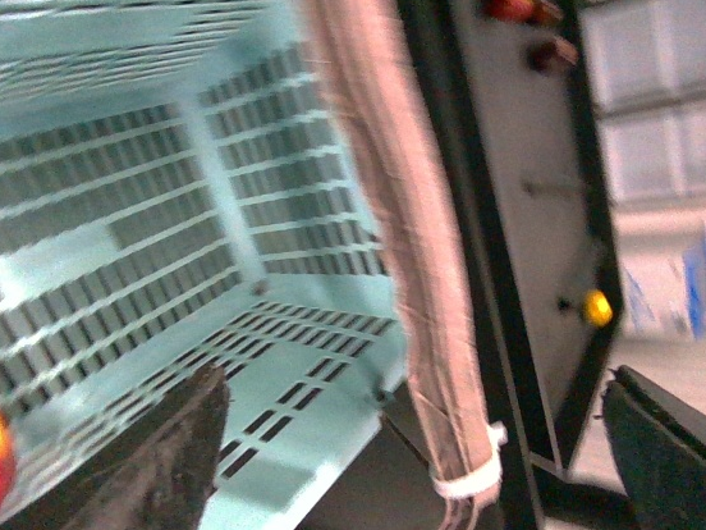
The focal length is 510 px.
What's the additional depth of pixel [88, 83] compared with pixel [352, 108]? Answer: Around 18.7 cm
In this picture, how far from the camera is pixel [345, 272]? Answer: Around 42.3 cm
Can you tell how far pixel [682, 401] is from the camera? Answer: Around 7.9 cm
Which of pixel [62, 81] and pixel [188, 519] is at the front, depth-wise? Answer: Pixel [188, 519]
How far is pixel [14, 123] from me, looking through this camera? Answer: Around 34.0 cm
